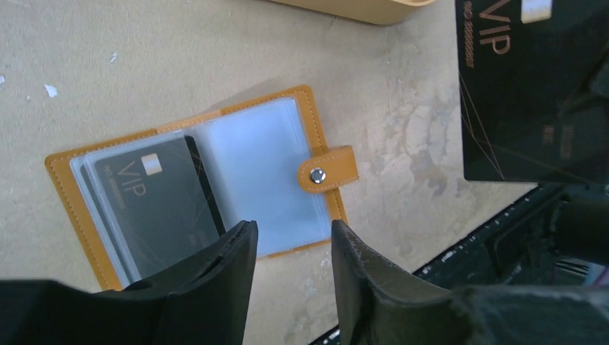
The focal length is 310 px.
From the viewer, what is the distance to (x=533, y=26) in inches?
4.43

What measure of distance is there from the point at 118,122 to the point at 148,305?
0.171 m

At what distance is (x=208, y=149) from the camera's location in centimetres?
18.9

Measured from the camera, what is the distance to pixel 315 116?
190mm

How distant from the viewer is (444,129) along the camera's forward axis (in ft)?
0.898

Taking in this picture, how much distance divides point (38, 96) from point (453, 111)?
299mm

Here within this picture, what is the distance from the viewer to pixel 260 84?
0.210m

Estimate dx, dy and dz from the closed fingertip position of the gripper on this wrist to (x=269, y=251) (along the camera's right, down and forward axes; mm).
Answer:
(-18, 25, 55)

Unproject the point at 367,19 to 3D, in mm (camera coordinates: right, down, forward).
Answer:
(42, -114, 224)

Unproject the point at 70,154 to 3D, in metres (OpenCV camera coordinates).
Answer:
(-0.132, -0.011, 0.169)

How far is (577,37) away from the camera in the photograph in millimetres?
107

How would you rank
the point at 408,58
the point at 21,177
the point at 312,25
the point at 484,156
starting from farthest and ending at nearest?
the point at 408,58
the point at 312,25
the point at 21,177
the point at 484,156

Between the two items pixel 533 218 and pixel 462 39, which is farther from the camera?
pixel 533 218

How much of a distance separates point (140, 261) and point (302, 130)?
4.79 inches

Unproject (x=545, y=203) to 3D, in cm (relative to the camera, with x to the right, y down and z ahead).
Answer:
(25.0, 2.9, 32.3)

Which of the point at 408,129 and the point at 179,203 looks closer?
the point at 179,203

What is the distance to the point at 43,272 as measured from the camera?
173mm

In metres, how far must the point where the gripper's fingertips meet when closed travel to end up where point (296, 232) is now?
0.052

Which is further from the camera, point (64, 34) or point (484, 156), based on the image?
point (64, 34)

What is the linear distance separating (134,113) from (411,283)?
0.596ft

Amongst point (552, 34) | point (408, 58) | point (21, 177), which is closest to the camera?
point (552, 34)

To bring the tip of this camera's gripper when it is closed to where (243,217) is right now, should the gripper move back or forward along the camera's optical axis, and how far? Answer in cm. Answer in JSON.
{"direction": "forward", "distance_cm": 5.0}

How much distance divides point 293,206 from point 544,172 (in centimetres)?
12.9

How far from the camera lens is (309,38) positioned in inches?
8.68

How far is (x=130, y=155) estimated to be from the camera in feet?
0.563

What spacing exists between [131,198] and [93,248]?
3.8cm

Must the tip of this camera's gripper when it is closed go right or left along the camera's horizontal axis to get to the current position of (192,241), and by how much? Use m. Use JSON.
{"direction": "left", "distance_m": 0.063}
